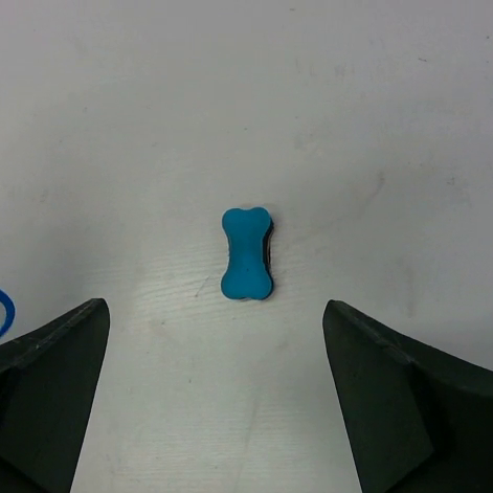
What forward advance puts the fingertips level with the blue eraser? 4.7 inches
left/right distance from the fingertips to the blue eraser 1.1 inches to the right
